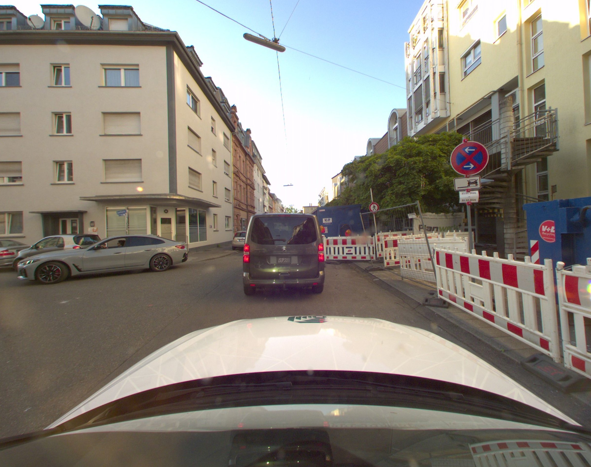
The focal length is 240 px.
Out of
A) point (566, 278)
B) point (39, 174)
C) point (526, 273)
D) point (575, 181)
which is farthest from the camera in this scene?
point (39, 174)

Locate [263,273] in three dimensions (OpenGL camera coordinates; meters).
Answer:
(-0.68, -0.83, -5.12)

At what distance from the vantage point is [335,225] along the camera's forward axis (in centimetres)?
1170

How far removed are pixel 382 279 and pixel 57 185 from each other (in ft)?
58.7

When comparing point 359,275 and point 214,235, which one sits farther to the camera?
point 214,235

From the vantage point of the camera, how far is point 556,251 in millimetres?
3297

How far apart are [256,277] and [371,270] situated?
4.45m

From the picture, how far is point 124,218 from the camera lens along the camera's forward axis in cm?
1398

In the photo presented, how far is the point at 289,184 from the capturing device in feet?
106

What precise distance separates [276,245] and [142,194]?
1237 cm

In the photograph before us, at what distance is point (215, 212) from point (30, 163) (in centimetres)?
1078

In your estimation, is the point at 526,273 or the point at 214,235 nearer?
the point at 526,273

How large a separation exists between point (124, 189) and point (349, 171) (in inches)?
502

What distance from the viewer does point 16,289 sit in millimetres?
7260

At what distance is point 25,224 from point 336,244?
17337mm

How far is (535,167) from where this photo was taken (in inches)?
373

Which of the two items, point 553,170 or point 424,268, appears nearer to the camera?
point 424,268

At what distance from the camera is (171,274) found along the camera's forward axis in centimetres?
863

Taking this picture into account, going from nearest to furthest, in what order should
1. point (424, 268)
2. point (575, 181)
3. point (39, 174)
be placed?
point (424, 268), point (575, 181), point (39, 174)

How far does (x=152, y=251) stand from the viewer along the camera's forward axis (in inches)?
361

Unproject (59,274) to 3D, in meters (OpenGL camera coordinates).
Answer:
(-7.34, -1.24, -7.73)

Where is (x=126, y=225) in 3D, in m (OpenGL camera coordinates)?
(-9.66, 0.47, -14.04)

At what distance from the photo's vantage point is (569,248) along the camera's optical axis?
10.6 feet
